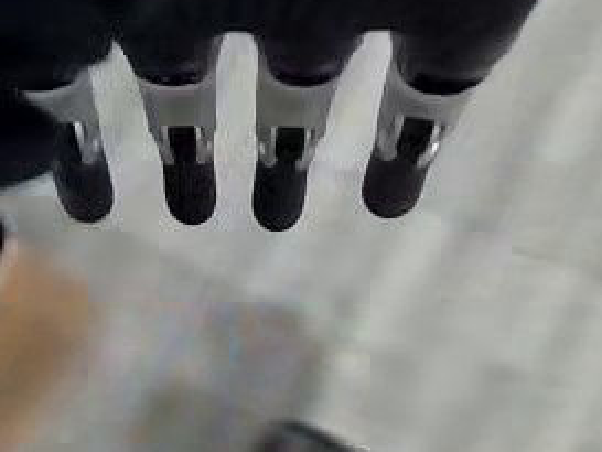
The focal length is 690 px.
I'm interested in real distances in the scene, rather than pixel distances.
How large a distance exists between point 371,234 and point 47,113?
0.56 meters

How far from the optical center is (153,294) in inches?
24.15

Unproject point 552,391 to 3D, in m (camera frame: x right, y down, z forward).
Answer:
(0.209, 0.141, 0.615)

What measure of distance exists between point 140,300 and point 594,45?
17.90 inches

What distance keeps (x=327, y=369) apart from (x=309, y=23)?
20.36 inches

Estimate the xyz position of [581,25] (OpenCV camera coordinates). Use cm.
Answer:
(24.0, -17.2, 67.9)

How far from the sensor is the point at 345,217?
2.046ft

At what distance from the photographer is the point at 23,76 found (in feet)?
0.21

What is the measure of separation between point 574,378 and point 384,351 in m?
0.16

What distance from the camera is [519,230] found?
2.140 ft

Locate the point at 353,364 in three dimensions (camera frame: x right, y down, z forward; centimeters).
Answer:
(4.4, 11.8, 59.5)

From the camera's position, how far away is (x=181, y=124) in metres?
0.17

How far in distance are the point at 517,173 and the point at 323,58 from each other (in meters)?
0.57

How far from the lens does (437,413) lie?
575mm

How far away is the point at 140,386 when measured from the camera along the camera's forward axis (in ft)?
1.98

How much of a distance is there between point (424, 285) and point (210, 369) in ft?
0.65

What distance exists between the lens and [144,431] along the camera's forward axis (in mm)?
595

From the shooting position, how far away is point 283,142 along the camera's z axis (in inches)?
7.40
